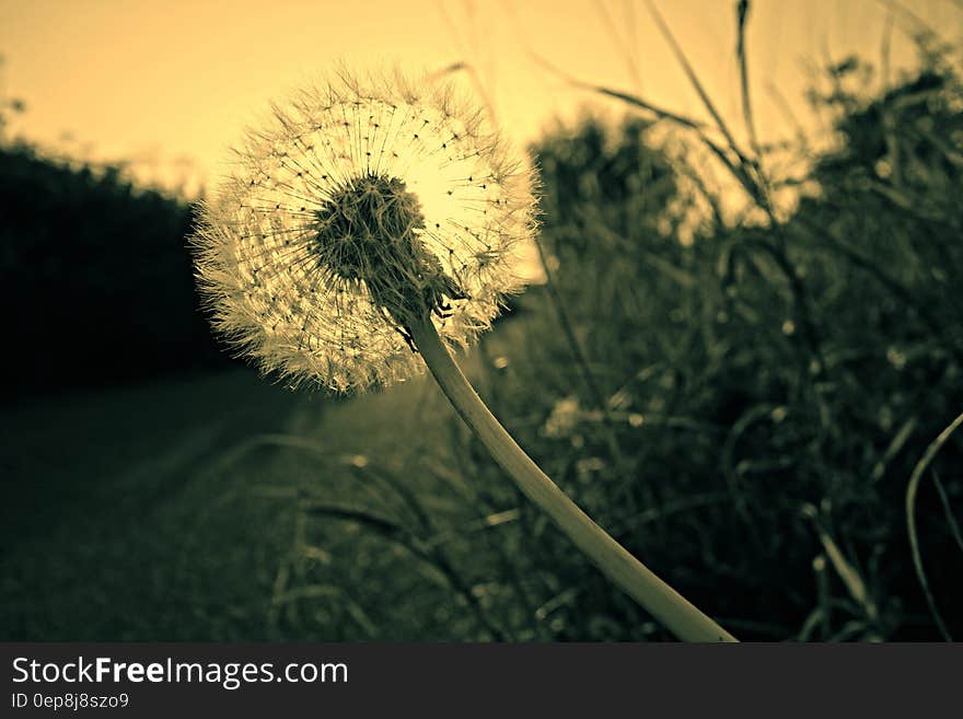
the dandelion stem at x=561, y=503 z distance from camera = 11.6 cm
